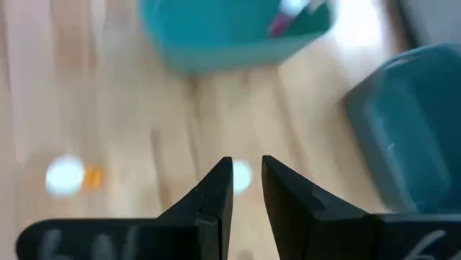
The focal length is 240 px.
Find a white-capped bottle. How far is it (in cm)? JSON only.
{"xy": [242, 176], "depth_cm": 26.9}
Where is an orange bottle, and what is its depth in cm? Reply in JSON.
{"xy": [68, 176], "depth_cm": 18.6}
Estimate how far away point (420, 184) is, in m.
0.308
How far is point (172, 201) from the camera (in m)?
0.249
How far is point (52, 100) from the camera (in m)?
0.247
